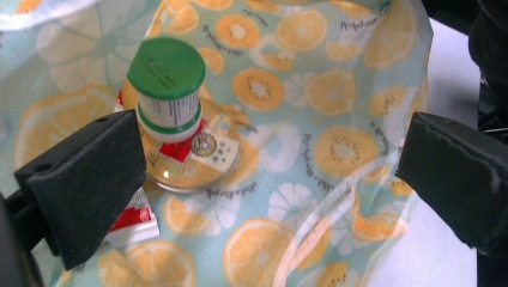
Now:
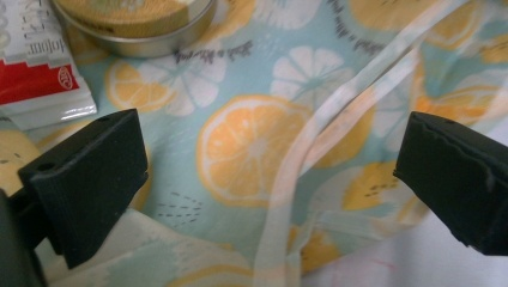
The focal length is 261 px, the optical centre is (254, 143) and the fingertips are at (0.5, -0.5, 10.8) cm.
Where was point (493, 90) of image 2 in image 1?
[396, 217]
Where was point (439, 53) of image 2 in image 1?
[368, 186]
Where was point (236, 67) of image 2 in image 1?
[246, 200]
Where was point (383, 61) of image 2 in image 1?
[335, 196]
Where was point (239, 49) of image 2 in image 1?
[248, 188]
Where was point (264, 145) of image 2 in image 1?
[266, 255]
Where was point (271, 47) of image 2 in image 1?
[267, 184]
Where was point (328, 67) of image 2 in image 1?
[302, 197]
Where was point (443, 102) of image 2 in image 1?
[372, 220]
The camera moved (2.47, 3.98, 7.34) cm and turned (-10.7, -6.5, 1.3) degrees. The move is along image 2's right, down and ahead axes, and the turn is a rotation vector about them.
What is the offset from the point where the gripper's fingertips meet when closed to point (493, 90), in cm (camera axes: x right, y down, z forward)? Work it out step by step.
Same point in image 1: (396, 217)
Lens distortion: small
Corrected for the turn = (396, 217) rotated by (10.7, 6.5, -1.3) degrees = (432, 166)
Disparity in y = 166 - 90 = 76 px
Pixels from centre = 166 - 143 = 23 px
Depth = (focal length × move down - pixels from centre × move ahead) / disparity = (261 × 3.98 - 23 × 7.34) / 76 = (1038.78 - 168.82) / 76 = 869.96 / 76 = 11.4 cm
Right of the camera = (x - centre x) × depth / focal length = (493 - 254) × 11.4 / 261 = 10.4 cm
Down from the camera = (y - centre y) × depth / focal length = (90 - 143) × 11.4 / 261 = -2.3 cm
Offset = (right, down, depth) - fingertips = (10.4, -2.3, 11.4) - (0.5, -0.5, 10.8) = (9.9, -1.8, 0.6) cm
Would closing now pinch that exact spot? no
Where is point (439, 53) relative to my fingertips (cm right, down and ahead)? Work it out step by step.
Same point in image 1: (368, 186)
Lens distortion: small
Corrected for the turn = (368, 186) rotated by (10.7, 6.5, -1.3) degrees = (404, 135)
Disparity in y = 135 - 53 = 82 px
Pixels from centre = 135 - 143 = -8 px
Depth = (focal length × move down - pixels from centre × move ahead) / disparity = (261 × 3.98 - (-8) × 7.34) / 82 = (1038.78 - (-58.72)) / 82 = 1097.5 / 82 = 13.4 cm
Right of the camera = (x - centre x) × depth / focal length = (439 - 254) × 13.4 / 261 = 9.5 cm
Down from the camera = (y - centre y) × depth / focal length = (53 - 143) × 13.4 / 261 = -4.6 cm
Offset = (right, down, depth) - fingertips = (9.5, -4.6, 13.4) - (0.5, -0.5, 10.8) = (9.0, -4.1, 2.6) cm
Would closing now pinch that exact spot? no
